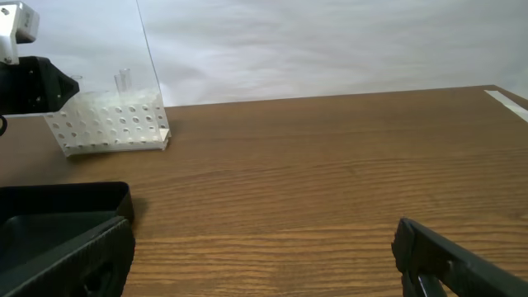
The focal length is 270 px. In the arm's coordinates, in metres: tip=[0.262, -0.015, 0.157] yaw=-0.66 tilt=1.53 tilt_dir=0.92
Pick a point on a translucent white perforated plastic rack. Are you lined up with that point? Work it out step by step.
Translucent white perforated plastic rack: at (109, 120)
Where the gripper would land, going straight down: below the picture
Gap right in the picture ≈ -0.268 m
Gap up in the picture ≈ 0.332 m
Picture right, in the arm's axes = (cos(yaw), sin(yaw)) = (cos(-0.66), sin(-0.66)) = (0.790, -0.613)
Picture up, in the arm's axes = (-sin(yaw), cos(yaw)) = (0.613, 0.790)
Move = gap right · picture right + gap up · picture up = -0.268 · (0.790, -0.613) + 0.332 · (0.613, 0.790) = (-0.008, 0.427) m
Goal = tip + move = (0.262, -0.015) + (-0.008, 0.427) = (0.254, 0.412) m
Distance to move = √((-0.008)² + 0.427²) = 0.427 m
Lined up (within 0.02 m)? 0.427 ≥ 0.02, so no
